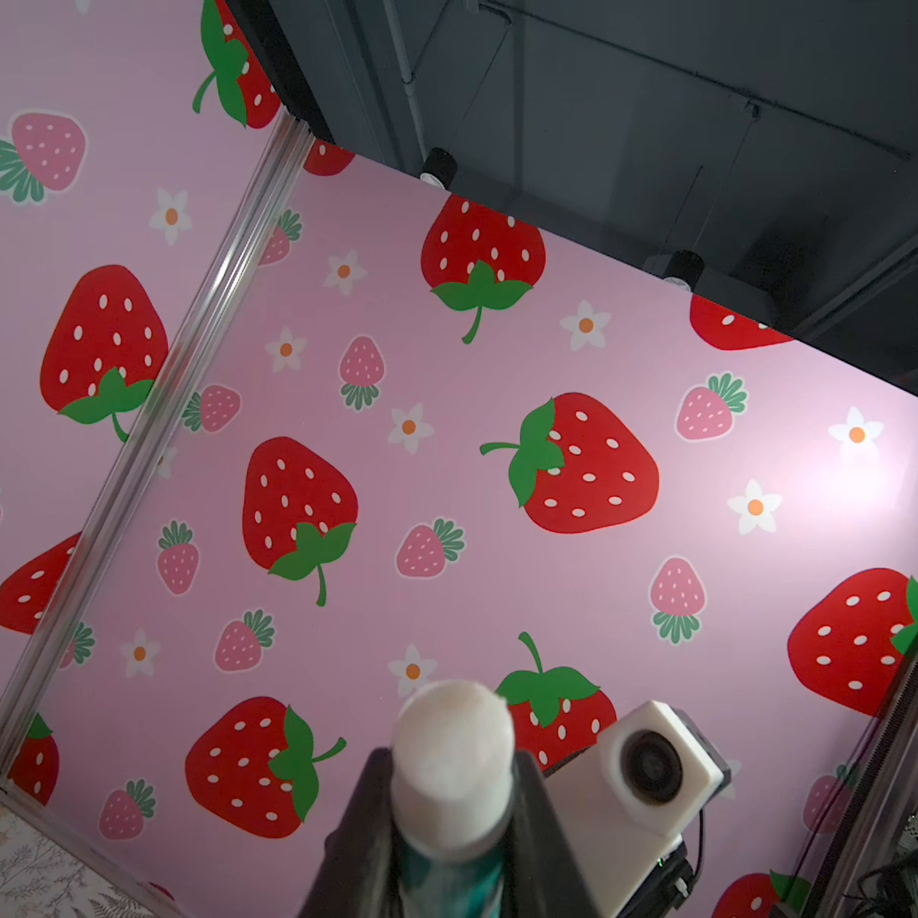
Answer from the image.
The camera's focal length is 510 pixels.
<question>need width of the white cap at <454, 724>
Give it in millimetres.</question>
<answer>About 16 millimetres.</answer>
